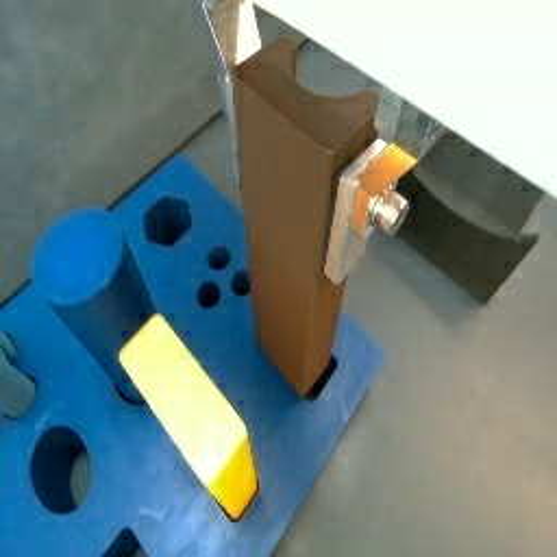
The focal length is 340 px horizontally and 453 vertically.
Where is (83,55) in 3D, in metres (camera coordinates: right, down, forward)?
(-0.184, -0.165, 0.329)

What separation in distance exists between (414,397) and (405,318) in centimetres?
5.5

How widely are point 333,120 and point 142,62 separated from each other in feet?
1.068

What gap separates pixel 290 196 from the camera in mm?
127

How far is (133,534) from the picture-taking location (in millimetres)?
217

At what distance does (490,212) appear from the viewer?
0.349m

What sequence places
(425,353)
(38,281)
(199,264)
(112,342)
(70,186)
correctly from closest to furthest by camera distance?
(38,281) → (112,342) → (199,264) → (425,353) → (70,186)

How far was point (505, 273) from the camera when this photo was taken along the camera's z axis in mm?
282

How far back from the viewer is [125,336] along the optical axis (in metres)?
0.173

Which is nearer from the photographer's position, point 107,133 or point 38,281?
point 38,281

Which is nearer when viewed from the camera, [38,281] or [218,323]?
[38,281]

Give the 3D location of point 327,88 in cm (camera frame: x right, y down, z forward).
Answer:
(7.3, -19.0, 44.6)

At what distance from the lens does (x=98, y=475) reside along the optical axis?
208mm

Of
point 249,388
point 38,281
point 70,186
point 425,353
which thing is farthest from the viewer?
point 70,186

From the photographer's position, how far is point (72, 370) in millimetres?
234

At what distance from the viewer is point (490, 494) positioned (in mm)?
250

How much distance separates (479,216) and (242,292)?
0.829 ft

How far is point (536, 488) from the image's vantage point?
25.2cm

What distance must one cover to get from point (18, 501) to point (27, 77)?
0.268 meters

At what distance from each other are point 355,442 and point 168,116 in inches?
12.43

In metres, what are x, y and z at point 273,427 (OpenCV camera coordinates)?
(0.001, 0.071, 0.220)

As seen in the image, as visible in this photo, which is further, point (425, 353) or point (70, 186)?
point (70, 186)

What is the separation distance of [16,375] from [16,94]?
203 millimetres
